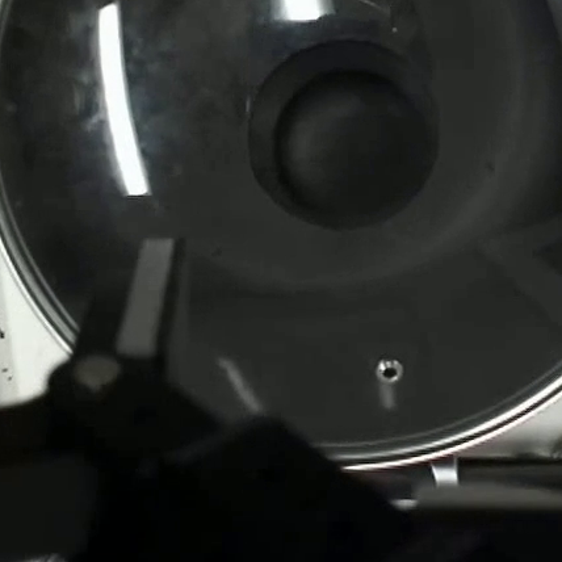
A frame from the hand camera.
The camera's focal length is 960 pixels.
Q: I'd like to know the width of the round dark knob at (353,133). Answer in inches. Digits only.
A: 1.8
